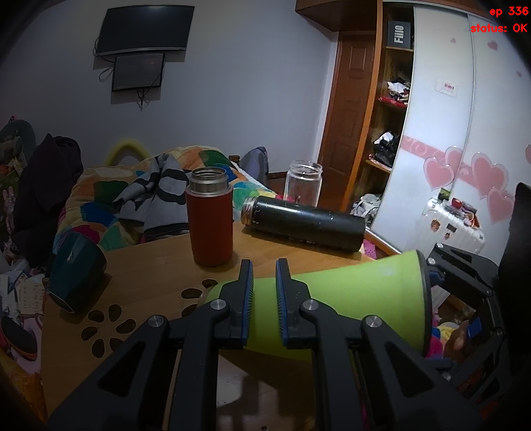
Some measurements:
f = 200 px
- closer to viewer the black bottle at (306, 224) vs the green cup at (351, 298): green cup
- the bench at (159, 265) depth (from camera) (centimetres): 26.3
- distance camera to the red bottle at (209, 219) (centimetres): 24.2
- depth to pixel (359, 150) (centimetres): 138.5
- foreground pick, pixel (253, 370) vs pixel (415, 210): pixel (253, 370)
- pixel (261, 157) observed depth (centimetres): 187.3
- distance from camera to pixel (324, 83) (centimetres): 211.9
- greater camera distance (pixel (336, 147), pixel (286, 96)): pixel (336, 147)
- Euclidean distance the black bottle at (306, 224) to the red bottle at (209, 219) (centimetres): 15.9
